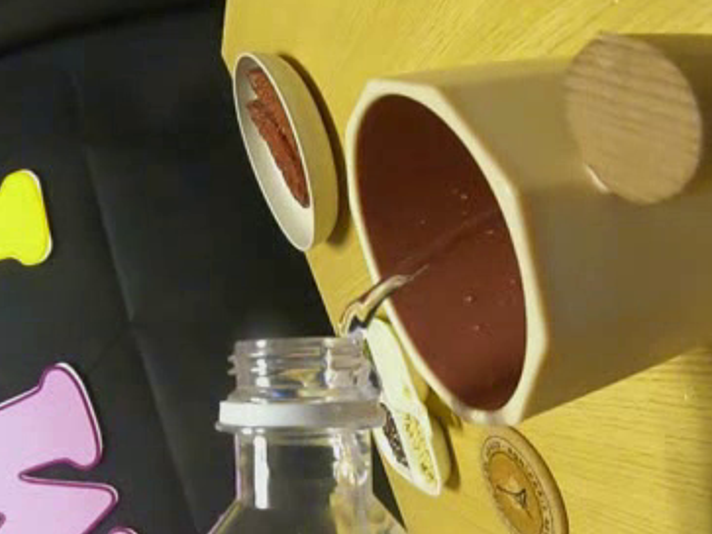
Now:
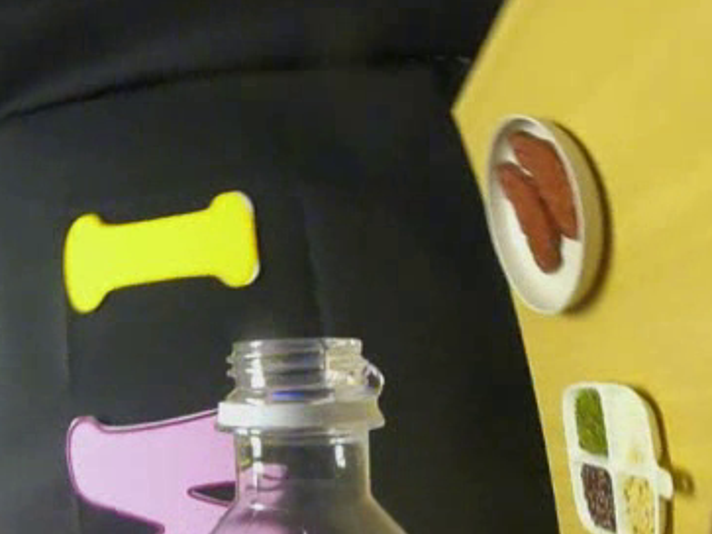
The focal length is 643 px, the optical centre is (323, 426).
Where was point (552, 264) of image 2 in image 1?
[303, 195]
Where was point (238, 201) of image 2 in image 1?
[26, 179]
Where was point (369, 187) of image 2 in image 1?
[143, 143]
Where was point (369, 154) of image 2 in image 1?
[141, 109]
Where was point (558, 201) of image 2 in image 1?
[298, 133]
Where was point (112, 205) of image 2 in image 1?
out of view
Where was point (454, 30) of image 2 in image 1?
out of view
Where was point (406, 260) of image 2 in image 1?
[185, 212]
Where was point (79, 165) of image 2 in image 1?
out of view
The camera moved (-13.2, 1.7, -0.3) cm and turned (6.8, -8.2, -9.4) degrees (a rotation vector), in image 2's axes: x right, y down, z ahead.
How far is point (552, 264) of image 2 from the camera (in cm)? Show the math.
Match in image 1: (303, 195)
Lens distortion: too large to triangulate
Depth ≈ 62.4 cm
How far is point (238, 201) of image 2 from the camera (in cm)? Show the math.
Match in image 1: (26, 179)
Lens distortion: too large to triangulate
Depth ≈ 87.8 cm
